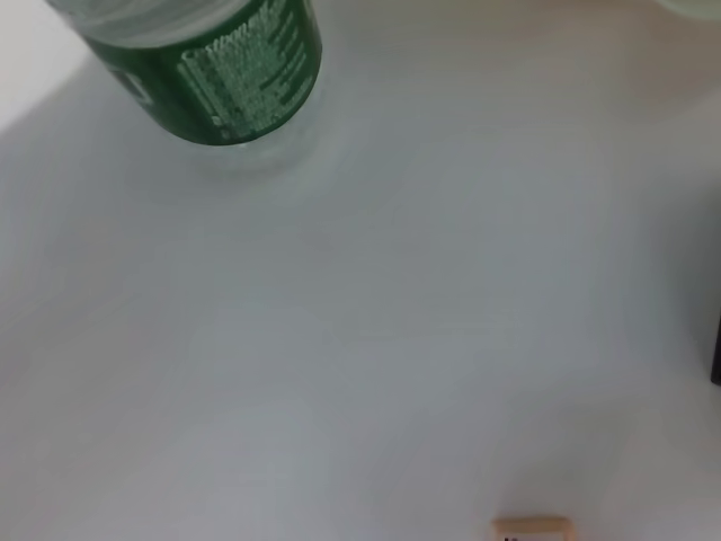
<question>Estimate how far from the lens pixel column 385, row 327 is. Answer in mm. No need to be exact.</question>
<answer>Around 215 millimeters.</answer>
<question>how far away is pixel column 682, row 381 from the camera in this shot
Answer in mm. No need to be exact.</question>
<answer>Around 204 millimeters.</answer>
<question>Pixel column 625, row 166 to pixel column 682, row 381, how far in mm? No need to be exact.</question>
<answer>Around 70 millimeters.</answer>
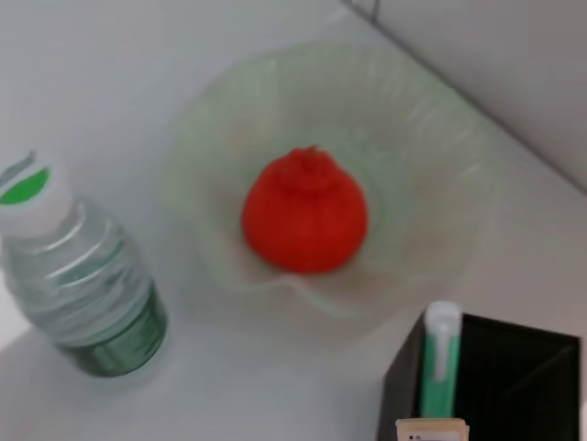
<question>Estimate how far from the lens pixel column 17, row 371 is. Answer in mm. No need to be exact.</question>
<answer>Around 344 millimeters.</answer>
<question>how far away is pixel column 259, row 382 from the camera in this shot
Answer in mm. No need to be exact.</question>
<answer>Around 345 millimeters.</answer>
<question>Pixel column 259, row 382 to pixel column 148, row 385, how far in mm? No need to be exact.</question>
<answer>Around 67 millimeters.</answer>
